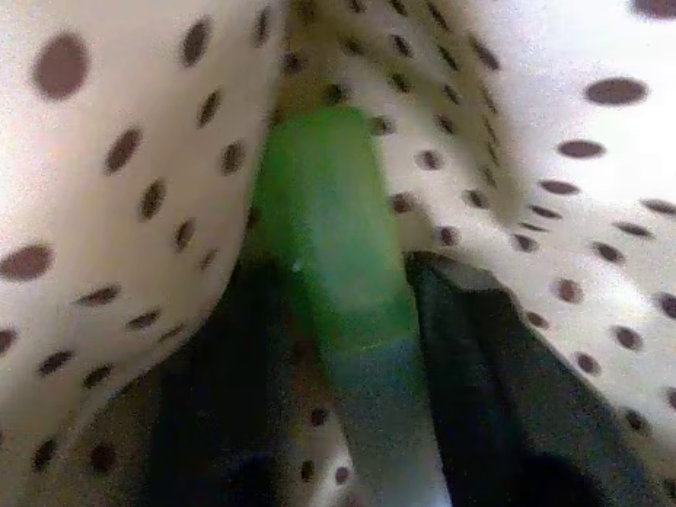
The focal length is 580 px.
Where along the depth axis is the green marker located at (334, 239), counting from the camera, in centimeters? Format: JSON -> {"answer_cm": 8.3}
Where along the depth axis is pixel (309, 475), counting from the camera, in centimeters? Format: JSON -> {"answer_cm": 10.0}
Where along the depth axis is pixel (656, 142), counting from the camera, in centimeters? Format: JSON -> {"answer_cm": 6.9}
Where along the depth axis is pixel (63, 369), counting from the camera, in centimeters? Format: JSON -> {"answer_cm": 6.3}
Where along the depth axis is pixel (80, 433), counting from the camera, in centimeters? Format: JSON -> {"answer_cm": 7.1}
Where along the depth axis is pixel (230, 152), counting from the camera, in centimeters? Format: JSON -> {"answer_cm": 6.8}
